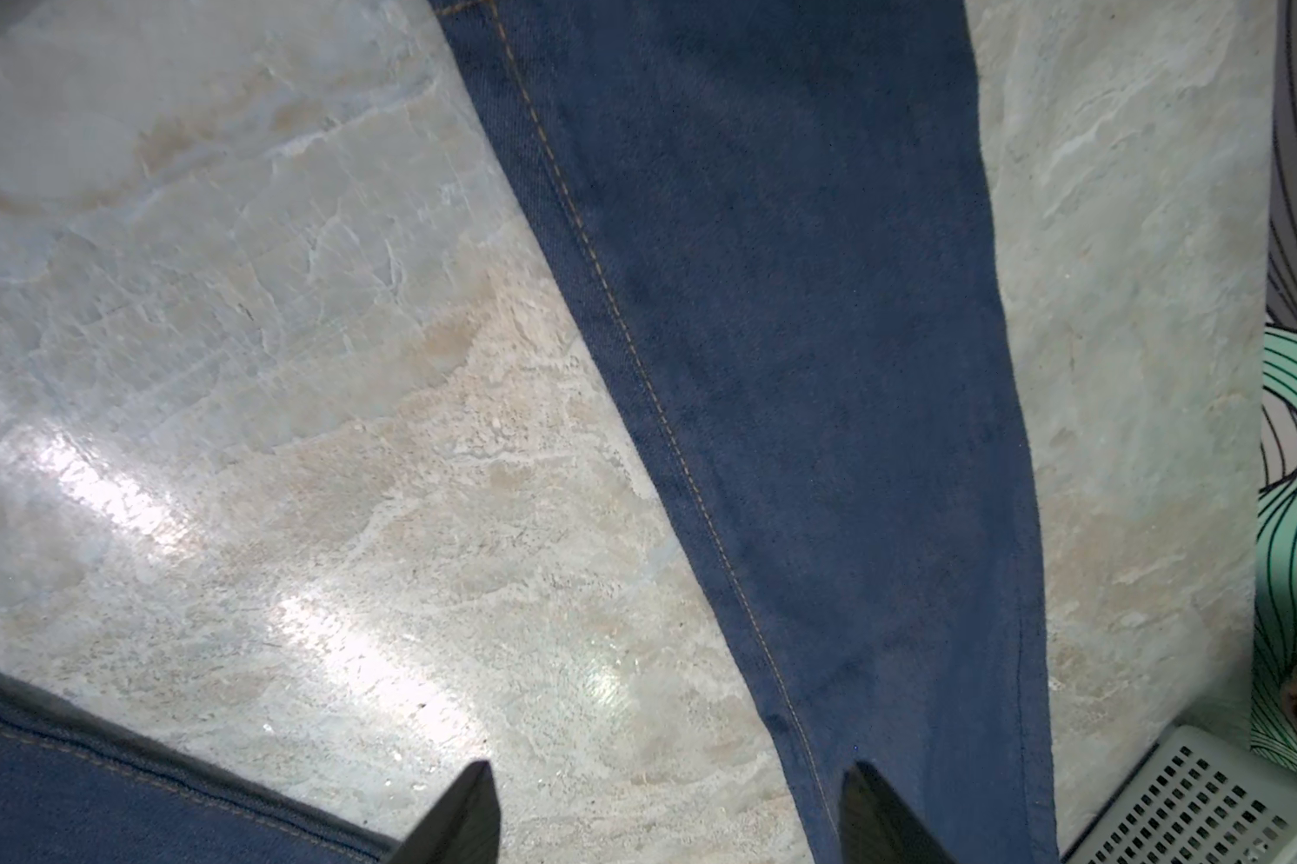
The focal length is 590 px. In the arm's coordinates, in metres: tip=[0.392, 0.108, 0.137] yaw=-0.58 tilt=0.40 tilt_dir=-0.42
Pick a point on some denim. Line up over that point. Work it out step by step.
Denim: at (718, 78)
Spot straight below the gripper: (531, 465)
Error right in the picture ≈ 0.066 m
Error up in the picture ≈ 0.111 m
Picture right, in the arm's axes = (cos(yaw), sin(yaw)) = (cos(-0.58), sin(-0.58)) = (0.836, -0.548)
Picture up, in the arm's axes = (-sin(yaw), cos(yaw)) = (0.548, 0.836)
Move = error right × picture right + error up × picture up = 0.066 × (0.836, -0.548) + 0.111 × (0.548, 0.836) = (0.116, 0.057) m
Goal = tip + move = (0.392, 0.108) + (0.116, 0.057) = (0.508, 0.165) m
Length of the move = √(0.116² + 0.057²) = 0.129 m
Lined up already (within 0.02 m)? 0.129 ≥ 0.02, so no
